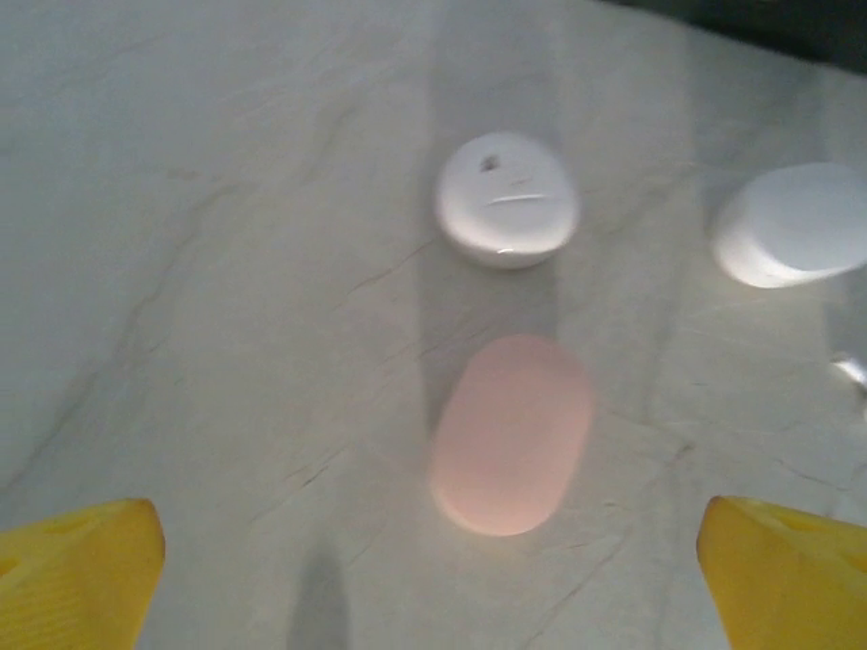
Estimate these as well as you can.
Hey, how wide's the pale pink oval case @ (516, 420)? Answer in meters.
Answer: ~0.041 m
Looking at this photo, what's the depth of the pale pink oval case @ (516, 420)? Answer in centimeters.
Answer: ~15.3 cm
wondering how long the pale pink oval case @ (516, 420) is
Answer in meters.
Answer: ~0.059 m
